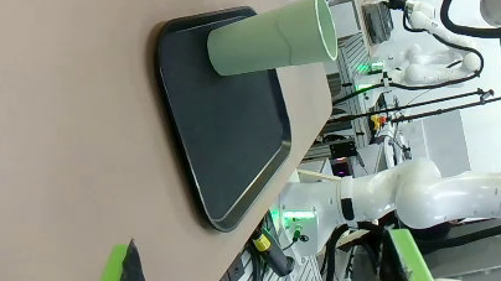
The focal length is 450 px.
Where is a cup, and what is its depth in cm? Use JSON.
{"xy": [293, 35], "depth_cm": 53.6}
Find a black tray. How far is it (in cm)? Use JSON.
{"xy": [230, 121], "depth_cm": 61.2}
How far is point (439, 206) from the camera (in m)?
0.92
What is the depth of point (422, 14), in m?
2.38
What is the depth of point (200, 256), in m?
0.48
